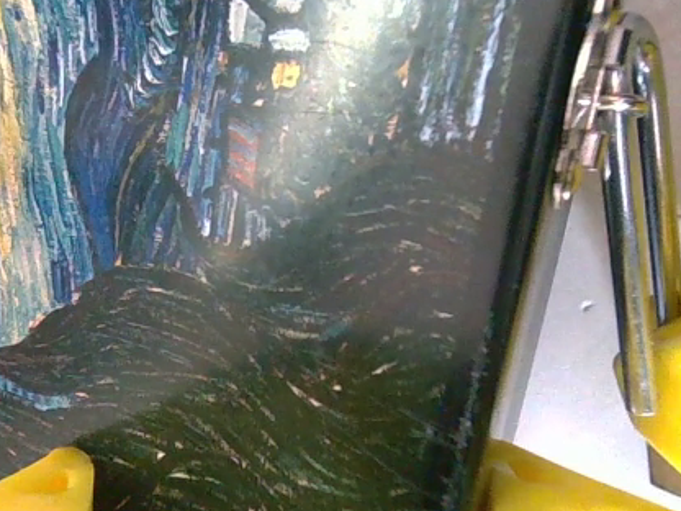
Camera distance of the spot at pixel [315, 202]? Report lengths in centimeters. Leave out the unit.
Answer: 6.8
What's the range from the camera to the spot at pixel [298, 461]? Report lengths in centimeters. Leave out the unit.
Answer: 7.6
The spot at pixel [231, 262] is how far from the camera? Report lengths in centimeters. Leave out the unit.
Answer: 7.4
Give the depth of the spot at pixel [447, 503] relative to the camera. Report lengths in centimeters. Leave out the unit.
Answer: 7.1
What's the straight distance from the spot at pixel [441, 241] over to the spot at pixel [231, 262]? Report lengths in centimeters. Leave out the unit.
Answer: 2.4
Report the depth value at the spot at pixel [246, 94]. Report lengths in centimeters. Leave out the unit.
Answer: 6.9
